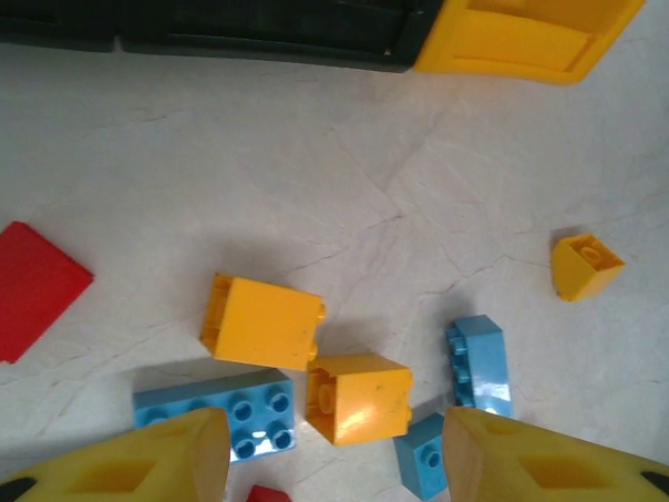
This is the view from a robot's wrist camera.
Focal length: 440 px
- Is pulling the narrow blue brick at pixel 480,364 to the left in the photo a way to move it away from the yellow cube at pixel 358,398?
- No.
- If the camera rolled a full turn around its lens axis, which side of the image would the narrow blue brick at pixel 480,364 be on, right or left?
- Right.
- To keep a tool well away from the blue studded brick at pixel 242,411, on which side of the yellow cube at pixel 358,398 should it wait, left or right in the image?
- Right.
